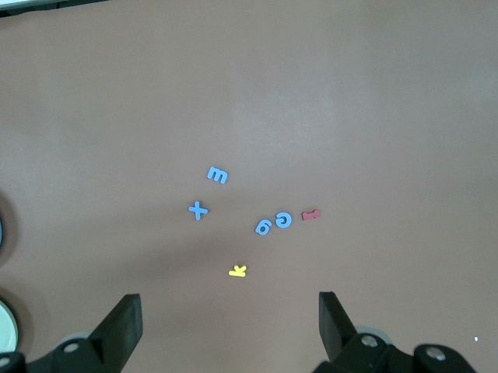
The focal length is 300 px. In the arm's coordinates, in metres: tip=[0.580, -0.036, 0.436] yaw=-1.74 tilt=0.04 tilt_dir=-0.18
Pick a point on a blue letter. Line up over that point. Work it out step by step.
Blue letter: at (284, 219)
Spot straight below the gripper: (243, 200)
Error right in the picture: about 0.082 m
Error up in the picture: about -0.040 m
Picture right, in the arm's axes = (cos(yaw), sin(yaw)) = (cos(-1.74), sin(-1.74)) = (-0.168, -0.986)
Picture up, in the arm's axes = (-sin(yaw), cos(yaw)) = (0.986, -0.168)
Move = error right * picture right + error up * picture up = 0.082 * (-0.168, -0.986) + (-0.040) * (0.986, -0.168) = (-0.053, -0.074) m
Target = tip + move = (0.580, -0.036) + (-0.053, -0.074) = (0.527, -0.110) m
Distance to move = sqrt((-0.053)^2 + (-0.074)^2) = 0.091 m
Already lined up (within 0.02 m)? 0.091 >= 0.02, so no
